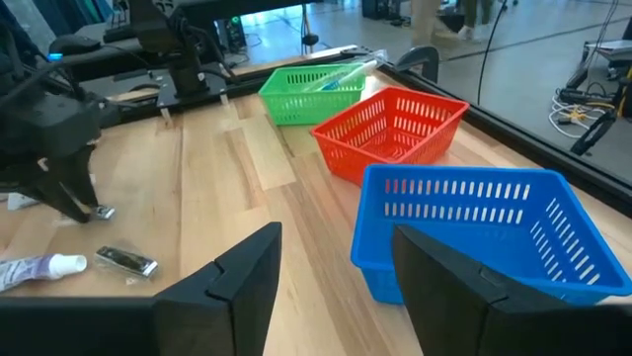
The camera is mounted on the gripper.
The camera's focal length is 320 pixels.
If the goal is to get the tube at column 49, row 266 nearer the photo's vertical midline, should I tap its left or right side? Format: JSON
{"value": "left"}
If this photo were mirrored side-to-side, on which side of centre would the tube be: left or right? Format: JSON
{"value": "right"}
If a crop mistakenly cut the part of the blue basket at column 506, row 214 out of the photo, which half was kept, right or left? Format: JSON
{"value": "left"}
